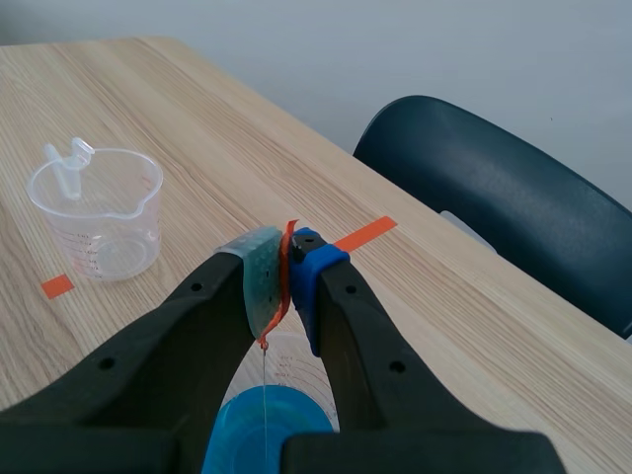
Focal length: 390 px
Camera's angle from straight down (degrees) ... 48 deg
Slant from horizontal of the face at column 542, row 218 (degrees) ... 64 deg
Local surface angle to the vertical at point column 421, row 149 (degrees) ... 29 deg
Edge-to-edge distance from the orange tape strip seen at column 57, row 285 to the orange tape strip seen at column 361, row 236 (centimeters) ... 24.3cm
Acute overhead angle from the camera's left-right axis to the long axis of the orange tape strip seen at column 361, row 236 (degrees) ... 41 deg
